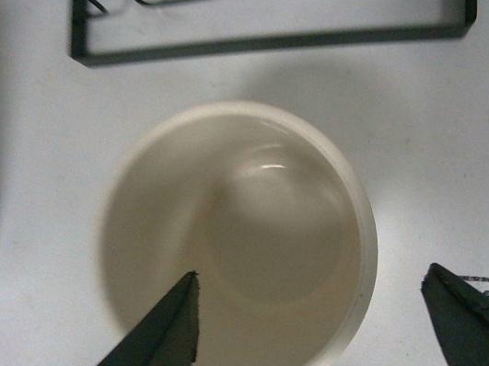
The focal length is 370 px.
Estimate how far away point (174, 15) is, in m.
0.22
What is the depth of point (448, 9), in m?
0.19
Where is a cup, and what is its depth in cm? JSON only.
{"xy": [246, 245], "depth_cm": 20.0}
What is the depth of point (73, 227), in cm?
23.1
